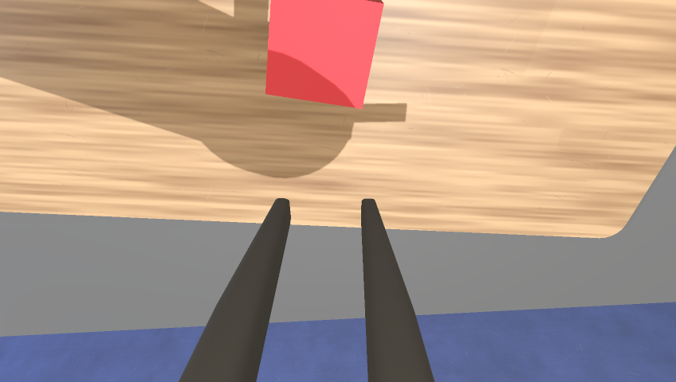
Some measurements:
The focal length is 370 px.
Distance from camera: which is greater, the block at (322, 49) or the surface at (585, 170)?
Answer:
the surface at (585, 170)
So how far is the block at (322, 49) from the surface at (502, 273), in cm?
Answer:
22.5 cm
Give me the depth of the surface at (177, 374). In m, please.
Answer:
0.587 m
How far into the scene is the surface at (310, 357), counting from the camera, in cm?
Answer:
59.5 cm
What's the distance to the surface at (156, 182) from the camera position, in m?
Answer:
0.237 m
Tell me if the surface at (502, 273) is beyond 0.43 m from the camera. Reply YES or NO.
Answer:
NO
